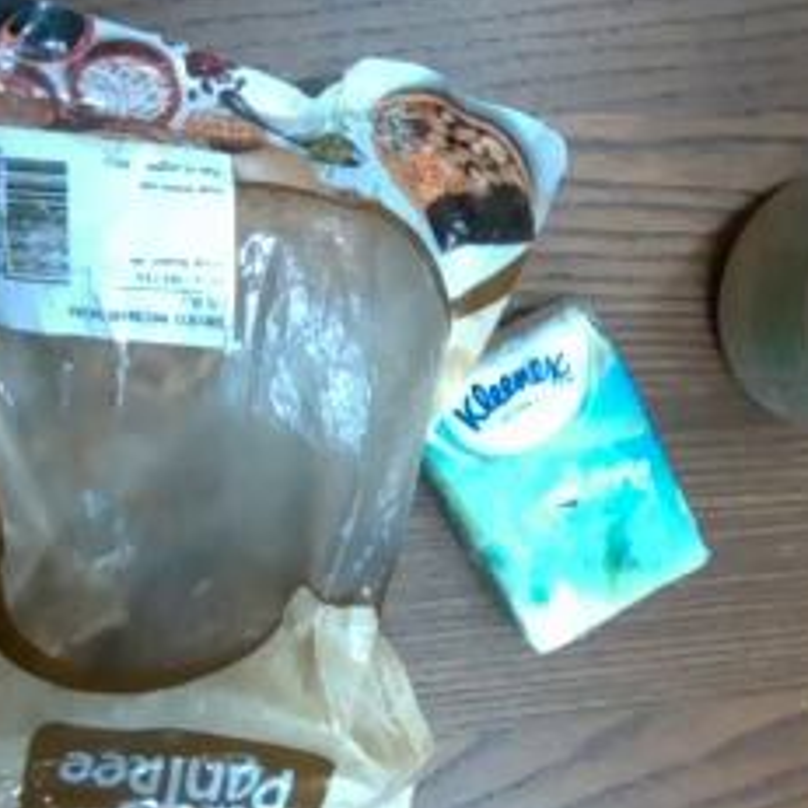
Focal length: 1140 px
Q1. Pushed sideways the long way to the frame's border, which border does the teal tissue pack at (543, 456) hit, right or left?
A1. left

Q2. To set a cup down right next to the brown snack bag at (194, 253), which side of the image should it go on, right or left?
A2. left

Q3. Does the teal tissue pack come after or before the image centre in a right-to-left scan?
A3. before

